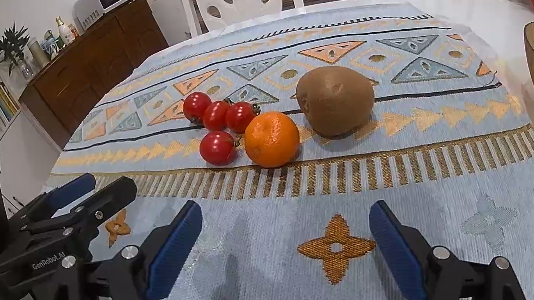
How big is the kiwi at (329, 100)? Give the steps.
Actual span: about 5.5 cm
Edge pixels: (304, 113), (370, 80)
Span in pixels = sqrt((370 - 304)^2 + (113 - 80)^2) = 74 px
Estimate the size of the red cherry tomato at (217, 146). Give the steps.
Actual span: about 2.8 cm
Edge pixels: (217, 131), (217, 165)
Span in pixels = 165 - 131 = 34 px
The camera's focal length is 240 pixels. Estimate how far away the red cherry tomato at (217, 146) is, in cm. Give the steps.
Distance from the camera = focal length * actual span / span in pixels = 240 * 2.8 / 34 = 19.8 cm
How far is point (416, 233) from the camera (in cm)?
7.9
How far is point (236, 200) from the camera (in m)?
0.172
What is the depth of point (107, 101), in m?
0.420
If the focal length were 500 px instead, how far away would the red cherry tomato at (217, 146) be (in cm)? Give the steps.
Distance from the camera = focal length * actual span / span in pixels = 500 * 2.8 / 34 = 41.2 cm
